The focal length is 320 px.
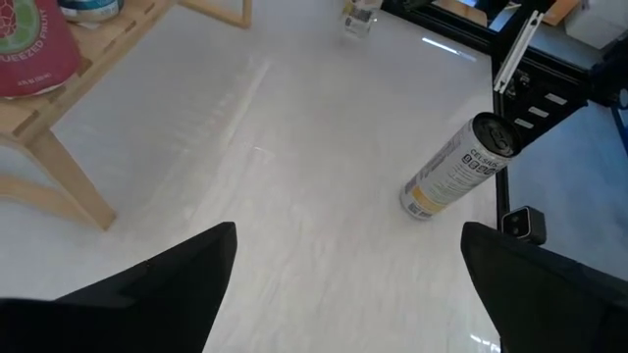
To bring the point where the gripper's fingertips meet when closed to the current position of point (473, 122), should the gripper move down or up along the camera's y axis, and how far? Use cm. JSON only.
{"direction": "up", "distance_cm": 7.6}

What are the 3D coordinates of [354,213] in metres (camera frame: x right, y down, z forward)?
(0.049, 0.043, 0.410)

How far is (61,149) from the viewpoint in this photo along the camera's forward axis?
0.739ft

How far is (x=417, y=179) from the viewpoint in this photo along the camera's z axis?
39.5 centimetres

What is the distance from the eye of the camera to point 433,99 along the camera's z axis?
55.8 cm

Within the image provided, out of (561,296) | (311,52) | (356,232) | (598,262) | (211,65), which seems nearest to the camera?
(561,296)

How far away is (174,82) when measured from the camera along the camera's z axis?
437mm

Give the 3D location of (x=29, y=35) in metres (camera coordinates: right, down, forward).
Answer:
(-0.150, -0.076, 0.165)

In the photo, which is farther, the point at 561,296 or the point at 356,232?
the point at 356,232

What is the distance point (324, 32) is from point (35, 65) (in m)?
0.476

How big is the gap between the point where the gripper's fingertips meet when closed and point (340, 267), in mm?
275

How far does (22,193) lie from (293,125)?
31.1 centimetres

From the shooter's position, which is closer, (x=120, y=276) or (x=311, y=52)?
(x=120, y=276)

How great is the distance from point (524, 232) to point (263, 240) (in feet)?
1.094

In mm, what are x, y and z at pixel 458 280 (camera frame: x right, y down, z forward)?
(180, 128, 400)

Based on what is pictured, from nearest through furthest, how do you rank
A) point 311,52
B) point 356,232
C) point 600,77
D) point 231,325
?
point 231,325
point 356,232
point 311,52
point 600,77

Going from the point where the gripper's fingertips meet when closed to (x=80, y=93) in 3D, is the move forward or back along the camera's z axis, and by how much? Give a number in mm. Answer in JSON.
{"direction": "forward", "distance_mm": 107}

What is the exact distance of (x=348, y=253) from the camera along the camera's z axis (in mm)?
382

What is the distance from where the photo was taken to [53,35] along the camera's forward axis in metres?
0.177

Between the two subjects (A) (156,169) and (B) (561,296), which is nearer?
(B) (561,296)

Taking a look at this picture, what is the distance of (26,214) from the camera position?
0.315m

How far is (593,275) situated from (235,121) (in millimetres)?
415

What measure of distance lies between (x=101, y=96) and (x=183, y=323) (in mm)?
428

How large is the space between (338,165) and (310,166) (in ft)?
0.130

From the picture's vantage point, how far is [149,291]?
63 millimetres

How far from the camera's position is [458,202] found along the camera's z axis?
0.462 m

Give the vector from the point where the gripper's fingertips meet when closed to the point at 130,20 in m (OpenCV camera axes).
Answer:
(-0.157, -0.145, 0.138)
